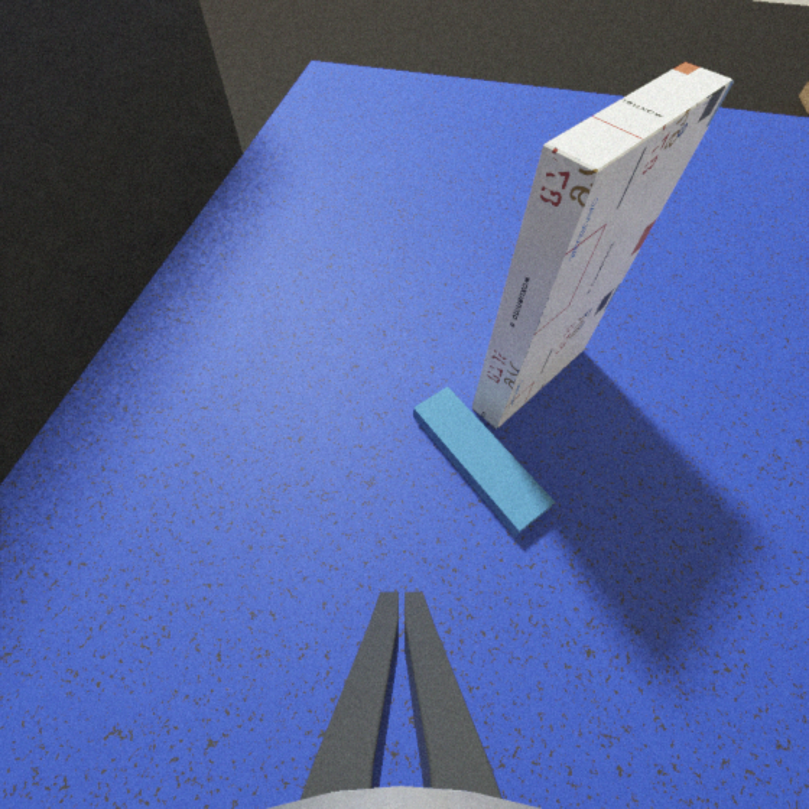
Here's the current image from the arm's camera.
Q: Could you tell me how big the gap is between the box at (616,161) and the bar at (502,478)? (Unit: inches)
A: 0.4 inches
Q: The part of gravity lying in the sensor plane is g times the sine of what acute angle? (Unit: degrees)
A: 32 deg
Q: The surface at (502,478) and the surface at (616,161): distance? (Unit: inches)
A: 7.6 inches
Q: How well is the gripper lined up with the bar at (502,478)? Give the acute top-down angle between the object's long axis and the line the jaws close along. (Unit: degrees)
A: 54 deg
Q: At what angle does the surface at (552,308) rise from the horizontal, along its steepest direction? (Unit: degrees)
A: 90 deg
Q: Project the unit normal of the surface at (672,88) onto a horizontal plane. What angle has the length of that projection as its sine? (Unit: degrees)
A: 0 deg
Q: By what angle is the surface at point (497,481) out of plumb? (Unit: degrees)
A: 90 deg
